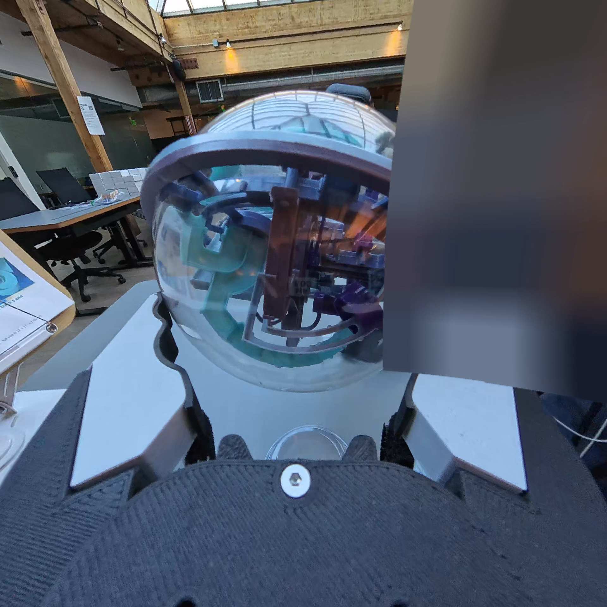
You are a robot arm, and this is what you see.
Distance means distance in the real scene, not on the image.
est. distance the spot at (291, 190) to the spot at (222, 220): 27 millimetres.
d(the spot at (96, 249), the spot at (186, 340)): 3968 millimetres.
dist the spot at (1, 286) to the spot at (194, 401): 431 millimetres.
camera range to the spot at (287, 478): 52 millimetres.
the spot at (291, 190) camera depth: 81 millimetres.
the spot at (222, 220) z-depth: 91 millimetres.
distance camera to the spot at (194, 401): 74 millimetres.
